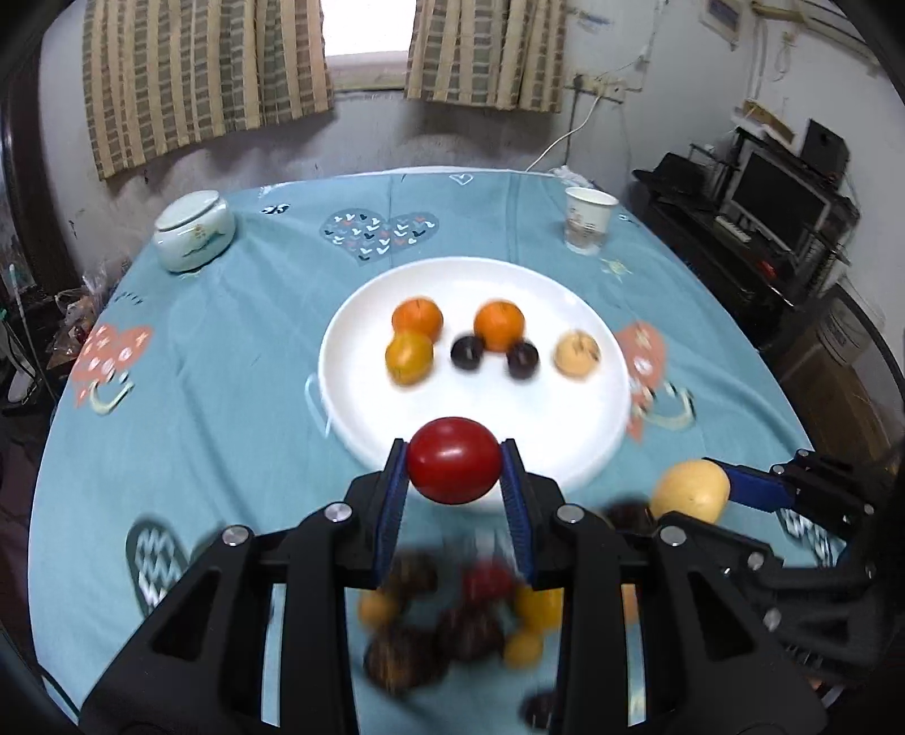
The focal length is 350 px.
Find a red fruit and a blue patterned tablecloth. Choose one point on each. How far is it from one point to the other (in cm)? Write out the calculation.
Red fruit: at (454, 459), depth ≈ 10.7 cm
Blue patterned tablecloth: at (227, 396), depth ≈ 26.2 cm
Gap in the image plane ≈ 20.1 cm
Depth gap = 26.2 - 10.7 = 15.5 cm
Distance = √(gap in the image plane² + depth gap²) = √(20.1² + 15.5²) = 25.4 cm
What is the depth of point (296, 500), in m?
0.21
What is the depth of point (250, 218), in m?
0.45
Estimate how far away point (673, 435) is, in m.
0.26
